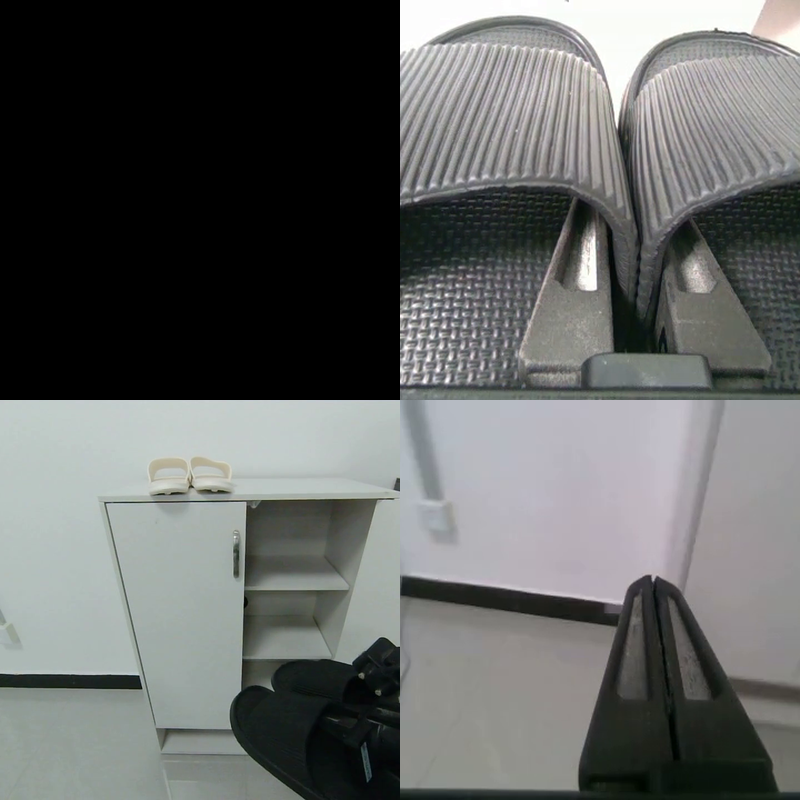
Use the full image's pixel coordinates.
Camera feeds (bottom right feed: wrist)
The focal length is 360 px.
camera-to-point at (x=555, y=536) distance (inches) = 29
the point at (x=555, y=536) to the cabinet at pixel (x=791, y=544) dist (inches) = 18
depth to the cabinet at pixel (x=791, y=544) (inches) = 17
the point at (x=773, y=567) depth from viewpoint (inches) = 18
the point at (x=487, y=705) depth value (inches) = 27
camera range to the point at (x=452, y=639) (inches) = 31
